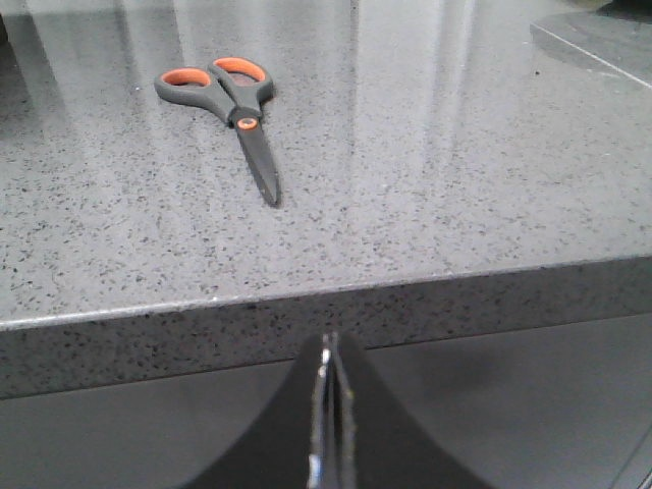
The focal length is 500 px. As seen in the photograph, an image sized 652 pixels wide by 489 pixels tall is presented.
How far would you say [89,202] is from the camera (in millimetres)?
245

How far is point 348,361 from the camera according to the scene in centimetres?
9.8

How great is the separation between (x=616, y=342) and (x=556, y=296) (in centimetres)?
5.1

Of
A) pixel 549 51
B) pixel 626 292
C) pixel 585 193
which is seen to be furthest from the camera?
pixel 549 51

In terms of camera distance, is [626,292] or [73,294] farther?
[626,292]

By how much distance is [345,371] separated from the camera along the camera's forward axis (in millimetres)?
93

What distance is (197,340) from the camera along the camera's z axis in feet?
0.651

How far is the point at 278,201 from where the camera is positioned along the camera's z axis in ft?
0.809

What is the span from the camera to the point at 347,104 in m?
0.343

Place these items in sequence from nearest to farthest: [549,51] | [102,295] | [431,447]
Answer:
[431,447]
[102,295]
[549,51]

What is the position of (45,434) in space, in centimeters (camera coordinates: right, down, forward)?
(-11.9, 8.4, 21.0)

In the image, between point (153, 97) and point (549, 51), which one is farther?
point (549, 51)

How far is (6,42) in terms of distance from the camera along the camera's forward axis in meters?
0.452

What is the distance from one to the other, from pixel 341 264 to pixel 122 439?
0.404 feet

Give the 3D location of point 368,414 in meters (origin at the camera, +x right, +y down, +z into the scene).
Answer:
(0.006, 0.029, 0.080)

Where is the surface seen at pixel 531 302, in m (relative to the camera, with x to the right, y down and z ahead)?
(0.088, 0.030, 0.219)

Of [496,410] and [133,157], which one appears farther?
[133,157]

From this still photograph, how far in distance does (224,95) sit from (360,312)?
19.2 centimetres

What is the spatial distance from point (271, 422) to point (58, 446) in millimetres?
184

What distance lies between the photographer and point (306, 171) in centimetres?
27.0

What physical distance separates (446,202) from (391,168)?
4.1 cm

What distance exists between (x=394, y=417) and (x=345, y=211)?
0.545 feet

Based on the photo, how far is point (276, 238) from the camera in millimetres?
222
